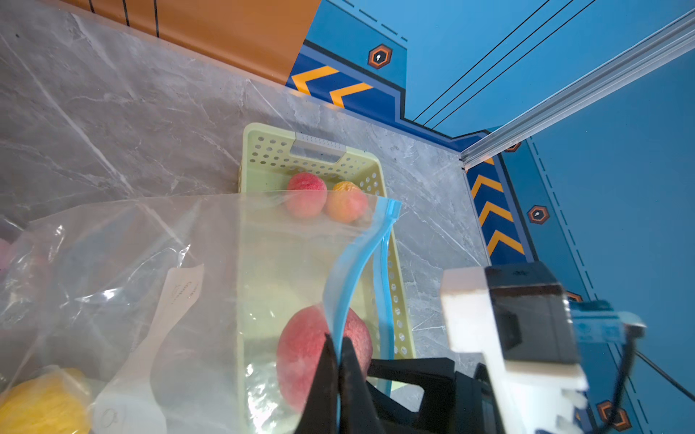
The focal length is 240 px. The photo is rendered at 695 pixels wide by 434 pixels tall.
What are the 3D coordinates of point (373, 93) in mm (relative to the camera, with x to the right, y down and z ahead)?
(71, -240, 522)

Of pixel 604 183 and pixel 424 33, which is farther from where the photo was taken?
pixel 604 183

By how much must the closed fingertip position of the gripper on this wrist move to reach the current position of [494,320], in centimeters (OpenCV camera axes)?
(6.3, -0.9, 0.4)

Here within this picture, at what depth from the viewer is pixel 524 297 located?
0.309 ft

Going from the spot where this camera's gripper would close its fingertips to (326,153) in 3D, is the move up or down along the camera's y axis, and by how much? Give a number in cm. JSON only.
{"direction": "up", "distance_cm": 13.3}

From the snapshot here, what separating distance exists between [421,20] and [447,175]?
0.357 metres

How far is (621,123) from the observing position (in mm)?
507

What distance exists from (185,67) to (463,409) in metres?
0.482

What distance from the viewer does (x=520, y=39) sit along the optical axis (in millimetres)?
446

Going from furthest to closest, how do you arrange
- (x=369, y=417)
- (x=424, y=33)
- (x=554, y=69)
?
(x=554, y=69) > (x=424, y=33) > (x=369, y=417)

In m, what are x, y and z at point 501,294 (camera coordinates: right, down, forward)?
(0.064, 0.031, 0.097)

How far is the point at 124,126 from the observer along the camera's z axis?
295mm

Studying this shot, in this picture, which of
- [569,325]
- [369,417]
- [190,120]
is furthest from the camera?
[190,120]

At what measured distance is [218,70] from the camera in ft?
1.270

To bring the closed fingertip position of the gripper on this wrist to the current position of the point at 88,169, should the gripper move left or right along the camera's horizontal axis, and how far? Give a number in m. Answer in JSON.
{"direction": "left", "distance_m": 0.274}

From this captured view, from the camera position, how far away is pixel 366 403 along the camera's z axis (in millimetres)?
64

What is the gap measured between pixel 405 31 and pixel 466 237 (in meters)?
0.440

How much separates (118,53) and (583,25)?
2.430 ft

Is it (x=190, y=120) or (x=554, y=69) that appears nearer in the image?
(x=190, y=120)

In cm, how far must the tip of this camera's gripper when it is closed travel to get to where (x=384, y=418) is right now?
12.6

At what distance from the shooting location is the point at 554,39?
0.452m

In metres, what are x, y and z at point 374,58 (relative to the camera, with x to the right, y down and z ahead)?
(0.064, -0.267, 0.449)

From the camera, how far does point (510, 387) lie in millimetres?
101

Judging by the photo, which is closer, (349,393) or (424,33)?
(349,393)

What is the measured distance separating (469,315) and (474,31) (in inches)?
19.51

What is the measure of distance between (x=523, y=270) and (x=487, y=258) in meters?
0.620

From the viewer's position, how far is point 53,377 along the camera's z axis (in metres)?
0.198
